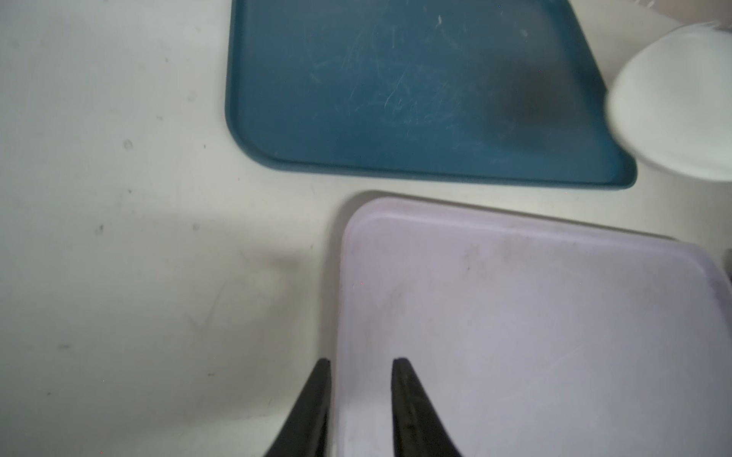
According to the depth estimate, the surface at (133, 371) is 12.0 centimeters from the camera.
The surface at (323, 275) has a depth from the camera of 15.5 centimeters.
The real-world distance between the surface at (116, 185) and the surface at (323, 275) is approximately 12.1 centimeters.
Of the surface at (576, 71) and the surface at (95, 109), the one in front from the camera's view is the surface at (95, 109).
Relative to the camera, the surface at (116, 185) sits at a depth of 13.9 centimeters.
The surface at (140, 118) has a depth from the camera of 15.2 centimeters.
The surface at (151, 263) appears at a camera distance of 13.4 centimeters.
